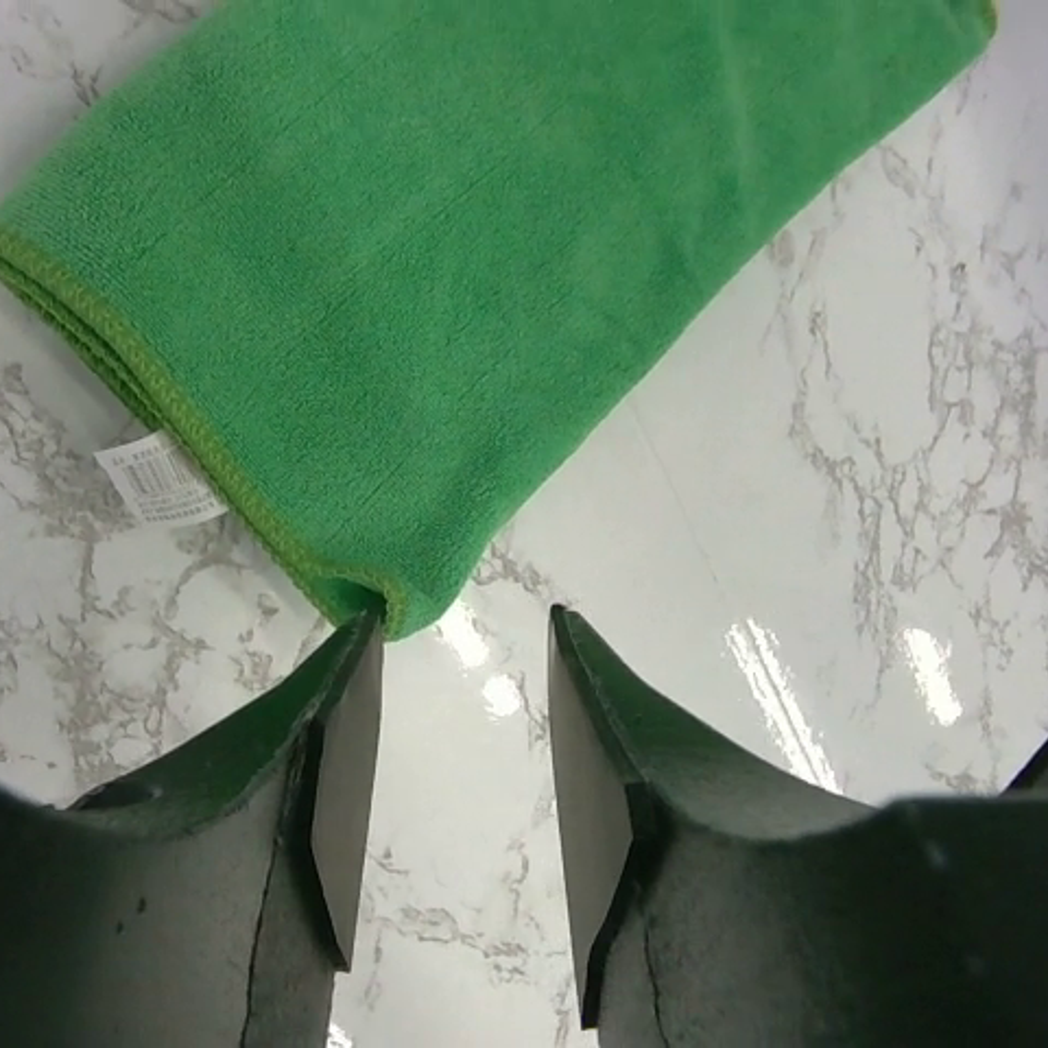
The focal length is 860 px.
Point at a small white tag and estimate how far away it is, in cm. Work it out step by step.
Pixel: (160, 481)
Edges: (129, 444), (189, 522)
Size in the image = sqrt((189 - 129)**2 + (522 - 444)**2) = 98 px
Real size ~ 2.3 cm
Depth = focal length * real size / size in the image = 860 * 2.3 / 98 = 20.2 cm
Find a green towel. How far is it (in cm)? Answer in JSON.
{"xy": [367, 245], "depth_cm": 21.0}
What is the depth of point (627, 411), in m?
0.273
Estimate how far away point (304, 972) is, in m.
0.080
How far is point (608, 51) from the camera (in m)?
0.234
